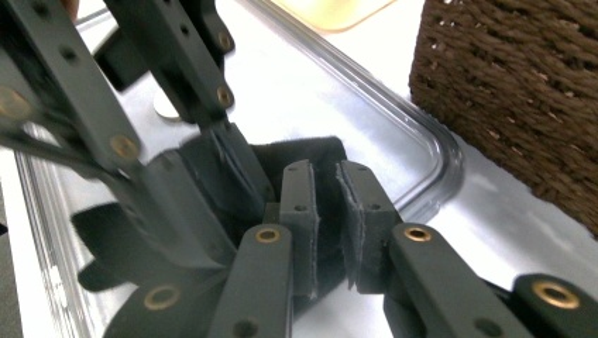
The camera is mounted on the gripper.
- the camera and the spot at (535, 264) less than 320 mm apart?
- Yes.
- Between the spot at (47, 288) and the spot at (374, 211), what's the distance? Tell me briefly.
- It's about 165 mm.
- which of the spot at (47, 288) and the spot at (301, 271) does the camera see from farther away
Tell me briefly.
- The spot at (47, 288) is the more distant one.
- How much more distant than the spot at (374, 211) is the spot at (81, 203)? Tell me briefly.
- It's 101 mm farther away.
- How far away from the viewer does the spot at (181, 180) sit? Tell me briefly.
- Depth: 85 mm.
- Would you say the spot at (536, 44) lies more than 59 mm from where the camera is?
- Yes.
